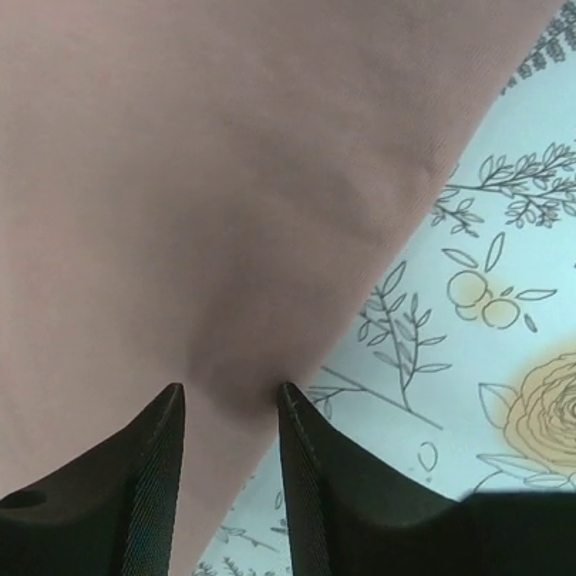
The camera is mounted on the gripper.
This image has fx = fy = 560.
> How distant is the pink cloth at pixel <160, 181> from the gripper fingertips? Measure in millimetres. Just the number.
58
